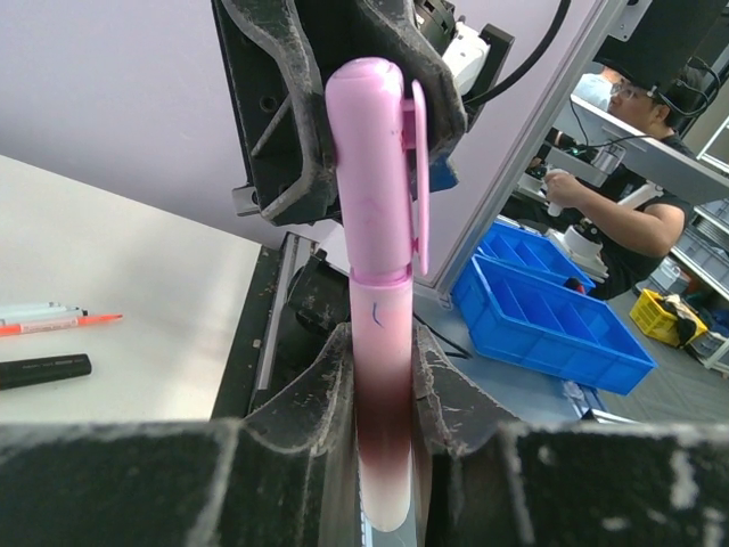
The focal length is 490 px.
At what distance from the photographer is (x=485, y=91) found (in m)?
0.47

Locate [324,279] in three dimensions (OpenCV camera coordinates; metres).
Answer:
(-0.042, 0.007, 0.516)

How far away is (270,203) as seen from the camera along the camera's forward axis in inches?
6.46

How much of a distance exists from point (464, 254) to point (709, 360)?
3.91 meters

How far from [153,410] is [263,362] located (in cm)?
12.9

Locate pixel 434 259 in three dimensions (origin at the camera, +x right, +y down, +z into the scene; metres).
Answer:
(0.129, -0.026, 0.890)

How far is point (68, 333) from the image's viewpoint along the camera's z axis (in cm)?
51.1

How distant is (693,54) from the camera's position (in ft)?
2.63

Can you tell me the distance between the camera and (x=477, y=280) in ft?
2.75

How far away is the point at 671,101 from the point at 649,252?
1.755ft

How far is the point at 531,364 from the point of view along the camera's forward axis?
2.653ft

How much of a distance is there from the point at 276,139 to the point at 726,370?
4.78 m

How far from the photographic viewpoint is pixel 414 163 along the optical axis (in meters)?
0.10

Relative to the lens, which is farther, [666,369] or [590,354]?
[666,369]

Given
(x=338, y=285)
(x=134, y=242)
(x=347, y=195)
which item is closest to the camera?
(x=347, y=195)

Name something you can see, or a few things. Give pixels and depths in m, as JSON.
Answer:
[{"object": "pale blue-tipped pen", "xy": [17, 308], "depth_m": 0.506}, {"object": "lilac-pink highlighter", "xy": [383, 375], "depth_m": 0.114}, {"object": "barrel", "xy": [377, 171], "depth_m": 0.094}, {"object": "black orange-tipped highlighter", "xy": [23, 373], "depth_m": 0.440}]

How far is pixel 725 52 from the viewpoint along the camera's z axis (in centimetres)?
423.3

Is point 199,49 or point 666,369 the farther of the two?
point 666,369
